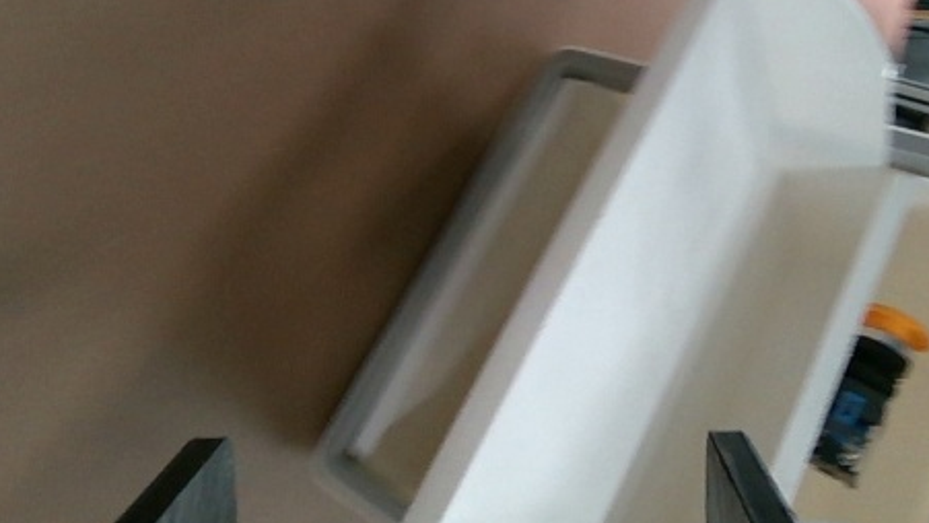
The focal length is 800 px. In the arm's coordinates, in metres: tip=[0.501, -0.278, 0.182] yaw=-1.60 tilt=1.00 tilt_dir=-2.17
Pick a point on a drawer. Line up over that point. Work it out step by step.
Drawer: at (724, 266)
Spot straight below the gripper: (33, 163)
Offset right in the image ≈ 0.232 m
Offset up in the image ≈ -0.128 m
Image right, in the arm's axes = (cos(yaw), sin(yaw)) = (cos(-1.60), sin(-1.60)) = (-0.029, -1.000)
Image up, in the arm's axes = (-sin(yaw), cos(yaw)) = (1.000, -0.029)
Move = offset right · image right + offset up · image up = 0.232 · (-0.029, -1.000) + (-0.128) · (1.000, -0.029) = (-0.135, -0.228) m
Goal = tip + move = (0.501, -0.278) + (-0.135, -0.228) = (0.366, -0.506) m
Length of the move = √((-0.135)² + (-0.228)²) = 0.265 m
Lined up to begin with (within 0.02 m)? 0.265 ≥ 0.02, so no
